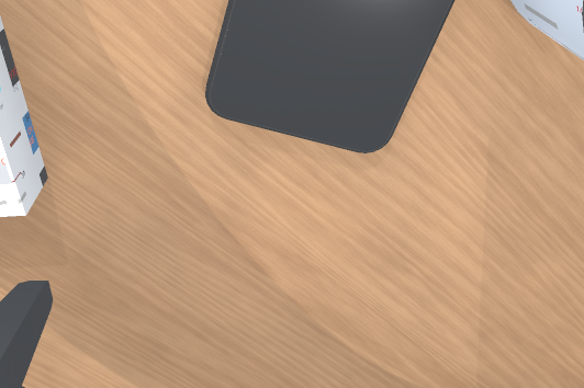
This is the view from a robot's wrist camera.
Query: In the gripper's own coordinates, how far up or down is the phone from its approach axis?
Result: Up: 1.4 cm
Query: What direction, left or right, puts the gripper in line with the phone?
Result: Right
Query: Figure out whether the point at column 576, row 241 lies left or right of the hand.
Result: Right
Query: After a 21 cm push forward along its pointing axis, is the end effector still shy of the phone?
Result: No
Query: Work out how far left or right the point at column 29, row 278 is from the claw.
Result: Left: 11.8 cm
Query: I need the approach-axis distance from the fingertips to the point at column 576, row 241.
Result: ~13.7 cm
